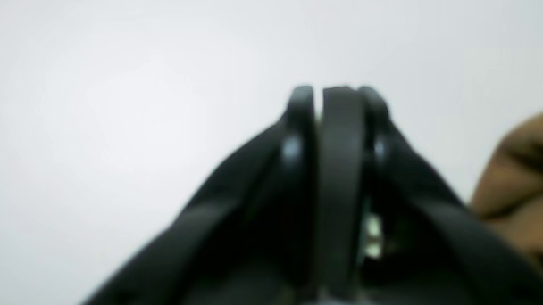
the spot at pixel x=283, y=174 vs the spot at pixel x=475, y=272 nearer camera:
spot at pixel x=475, y=272
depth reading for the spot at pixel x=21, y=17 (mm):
146
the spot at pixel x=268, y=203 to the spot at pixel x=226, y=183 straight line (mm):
8
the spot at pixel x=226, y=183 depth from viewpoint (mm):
87
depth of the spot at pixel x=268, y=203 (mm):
89
